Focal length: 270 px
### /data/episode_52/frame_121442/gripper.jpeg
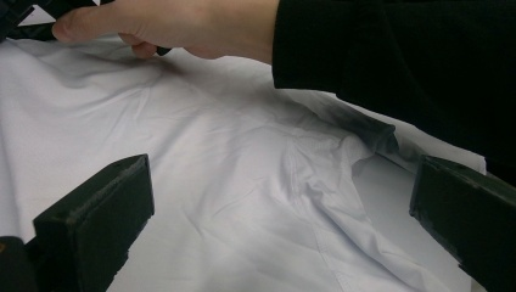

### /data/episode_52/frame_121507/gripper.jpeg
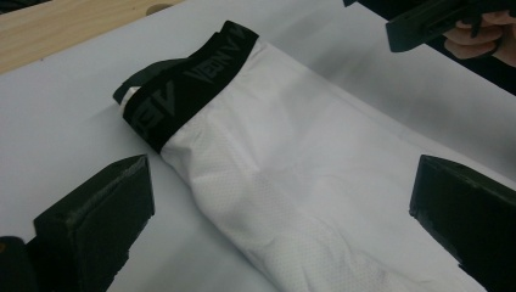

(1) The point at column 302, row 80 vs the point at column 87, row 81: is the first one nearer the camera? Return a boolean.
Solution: False
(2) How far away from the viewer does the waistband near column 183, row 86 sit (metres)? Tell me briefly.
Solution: 0.184 m, roughly.
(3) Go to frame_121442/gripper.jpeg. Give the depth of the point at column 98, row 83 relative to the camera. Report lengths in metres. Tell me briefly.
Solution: Estimated at 0.224 m.
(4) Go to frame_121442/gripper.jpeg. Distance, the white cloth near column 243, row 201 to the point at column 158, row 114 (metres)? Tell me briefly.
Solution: Roughly 0.104 m.
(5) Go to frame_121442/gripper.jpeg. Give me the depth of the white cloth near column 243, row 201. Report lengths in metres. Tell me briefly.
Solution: 0.178 m, roughly.
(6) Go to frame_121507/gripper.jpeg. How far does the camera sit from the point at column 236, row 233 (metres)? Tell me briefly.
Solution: I'd say 0.177 m.
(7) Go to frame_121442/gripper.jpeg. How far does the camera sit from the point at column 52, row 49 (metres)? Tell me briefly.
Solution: Somewhere near 0.237 m.
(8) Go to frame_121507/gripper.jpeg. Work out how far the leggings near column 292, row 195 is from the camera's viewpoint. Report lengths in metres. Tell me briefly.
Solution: Maybe 0.204 m.
